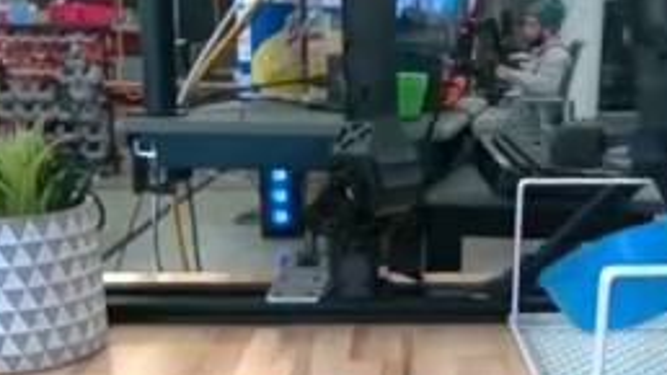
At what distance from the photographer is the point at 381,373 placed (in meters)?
0.612

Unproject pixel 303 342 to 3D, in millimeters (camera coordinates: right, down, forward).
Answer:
(-23, 128, 687)

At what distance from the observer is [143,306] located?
2.637ft

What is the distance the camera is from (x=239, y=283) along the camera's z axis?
2.804 feet

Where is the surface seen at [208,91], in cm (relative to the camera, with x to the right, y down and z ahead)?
(-20.9, -15.8, 150.0)

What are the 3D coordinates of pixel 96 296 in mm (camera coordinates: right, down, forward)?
(-198, 94, 728)

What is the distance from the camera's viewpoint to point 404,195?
2.488ft

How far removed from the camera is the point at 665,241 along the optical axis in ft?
1.909

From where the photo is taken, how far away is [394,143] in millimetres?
742

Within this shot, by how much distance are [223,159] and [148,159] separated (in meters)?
0.112

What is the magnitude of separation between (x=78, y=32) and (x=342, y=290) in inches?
167.07

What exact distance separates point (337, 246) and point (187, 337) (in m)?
0.160

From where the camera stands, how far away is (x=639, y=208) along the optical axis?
823mm

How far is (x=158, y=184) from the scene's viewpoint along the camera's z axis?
4.251ft

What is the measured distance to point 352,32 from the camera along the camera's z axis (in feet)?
2.411

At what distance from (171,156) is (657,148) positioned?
79.4 centimetres
